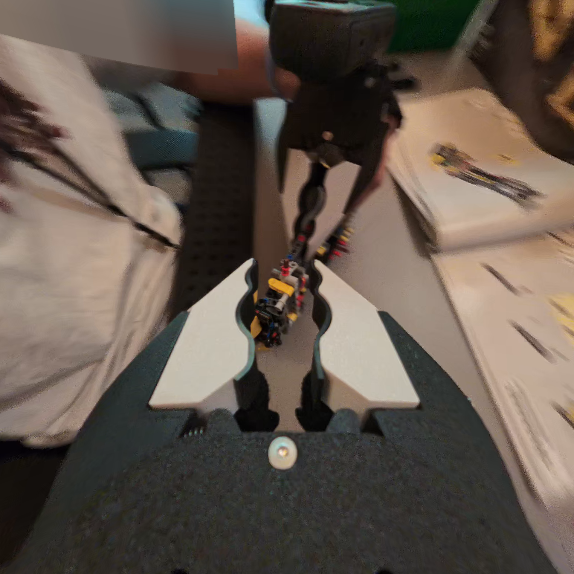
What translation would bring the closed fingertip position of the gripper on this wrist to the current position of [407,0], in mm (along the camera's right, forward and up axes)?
(186, 217, 424)

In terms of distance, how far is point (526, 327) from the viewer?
0.905 feet

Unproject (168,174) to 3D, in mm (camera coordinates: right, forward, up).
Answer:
(-595, 1212, 565)

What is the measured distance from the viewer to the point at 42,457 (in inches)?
11.12

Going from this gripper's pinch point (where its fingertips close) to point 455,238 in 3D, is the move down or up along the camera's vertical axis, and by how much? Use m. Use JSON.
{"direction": "up", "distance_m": 0.044}

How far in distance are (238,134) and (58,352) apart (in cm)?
37.0

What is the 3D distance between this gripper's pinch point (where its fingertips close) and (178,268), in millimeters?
212

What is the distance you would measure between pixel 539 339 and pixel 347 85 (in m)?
0.330

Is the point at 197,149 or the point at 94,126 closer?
the point at 94,126

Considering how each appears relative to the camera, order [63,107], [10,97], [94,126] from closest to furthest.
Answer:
[10,97], [63,107], [94,126]

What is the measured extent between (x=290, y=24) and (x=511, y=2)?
0.490 m

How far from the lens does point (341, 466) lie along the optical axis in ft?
0.156

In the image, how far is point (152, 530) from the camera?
0.132 feet

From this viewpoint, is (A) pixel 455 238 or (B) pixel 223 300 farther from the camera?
(A) pixel 455 238

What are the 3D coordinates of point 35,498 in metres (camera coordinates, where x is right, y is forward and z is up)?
(-0.281, 0.269, -0.236)

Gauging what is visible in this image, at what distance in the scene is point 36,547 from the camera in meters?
0.041

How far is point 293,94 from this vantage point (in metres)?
0.275

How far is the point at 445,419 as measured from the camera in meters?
0.059

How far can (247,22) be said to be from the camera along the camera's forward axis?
28.5 centimetres

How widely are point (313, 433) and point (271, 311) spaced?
0.514 feet

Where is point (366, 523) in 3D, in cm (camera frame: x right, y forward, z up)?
(1.3, 4.1, -4.0)

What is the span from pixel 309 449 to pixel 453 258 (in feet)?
1.113

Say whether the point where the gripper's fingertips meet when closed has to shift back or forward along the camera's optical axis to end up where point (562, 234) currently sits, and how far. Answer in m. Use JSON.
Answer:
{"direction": "forward", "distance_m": 0.154}

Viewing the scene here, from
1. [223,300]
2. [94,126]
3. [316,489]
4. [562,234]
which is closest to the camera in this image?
[316,489]

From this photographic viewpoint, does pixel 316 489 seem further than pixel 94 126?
No

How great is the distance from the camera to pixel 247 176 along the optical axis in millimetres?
355

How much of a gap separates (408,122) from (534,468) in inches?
18.46
